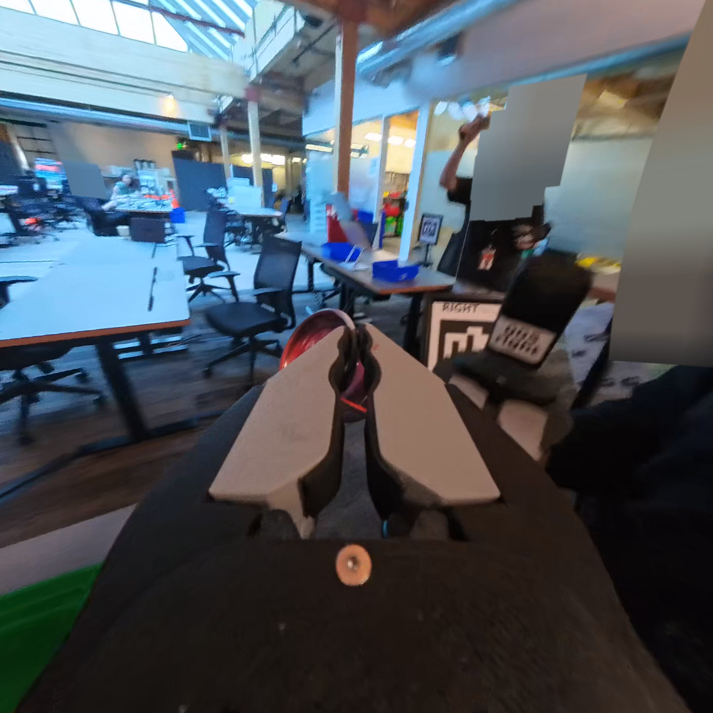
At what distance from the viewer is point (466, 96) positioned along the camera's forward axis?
3.637 m

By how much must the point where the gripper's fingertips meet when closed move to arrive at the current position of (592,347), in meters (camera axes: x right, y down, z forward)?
(1.174, -0.030, 1.337)

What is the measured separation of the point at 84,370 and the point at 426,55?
5.305m

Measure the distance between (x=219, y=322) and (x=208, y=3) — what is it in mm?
6263

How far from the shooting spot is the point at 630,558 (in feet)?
0.956

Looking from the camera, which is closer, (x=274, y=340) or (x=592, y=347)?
(x=592, y=347)

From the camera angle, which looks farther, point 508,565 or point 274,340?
point 274,340

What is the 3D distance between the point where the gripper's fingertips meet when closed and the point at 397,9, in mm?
5054

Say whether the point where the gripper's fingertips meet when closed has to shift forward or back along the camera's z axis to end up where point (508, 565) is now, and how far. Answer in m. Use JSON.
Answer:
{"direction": "back", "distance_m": 0.102}

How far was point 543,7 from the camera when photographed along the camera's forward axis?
8.938ft

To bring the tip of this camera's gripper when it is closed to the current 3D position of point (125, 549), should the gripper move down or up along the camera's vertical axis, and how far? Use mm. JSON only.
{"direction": "down", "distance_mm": 51}

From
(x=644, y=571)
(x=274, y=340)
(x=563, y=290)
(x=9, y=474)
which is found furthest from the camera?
(x=274, y=340)

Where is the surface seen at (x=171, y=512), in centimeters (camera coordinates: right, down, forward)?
(-3.8, 3.2, 6.1)

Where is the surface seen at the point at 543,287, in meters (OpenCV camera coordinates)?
(0.125, -0.046, 0.199)

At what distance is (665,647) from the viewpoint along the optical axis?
0.758ft

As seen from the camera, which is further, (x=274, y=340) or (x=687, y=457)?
(x=274, y=340)

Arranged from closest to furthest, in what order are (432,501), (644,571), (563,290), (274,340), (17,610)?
(432,501), (563,290), (644,571), (17,610), (274,340)

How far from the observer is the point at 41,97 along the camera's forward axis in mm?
4729

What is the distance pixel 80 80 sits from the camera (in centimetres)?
474.1

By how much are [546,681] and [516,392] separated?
0.184 meters

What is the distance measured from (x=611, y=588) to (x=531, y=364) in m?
0.214

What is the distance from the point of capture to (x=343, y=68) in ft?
11.184

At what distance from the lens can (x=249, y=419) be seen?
8.3cm

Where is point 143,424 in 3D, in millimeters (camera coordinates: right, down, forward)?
(-1181, 377, 1662)

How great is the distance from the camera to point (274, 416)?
8.4 centimetres

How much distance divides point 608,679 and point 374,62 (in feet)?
16.297

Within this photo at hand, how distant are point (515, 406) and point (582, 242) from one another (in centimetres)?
352.9
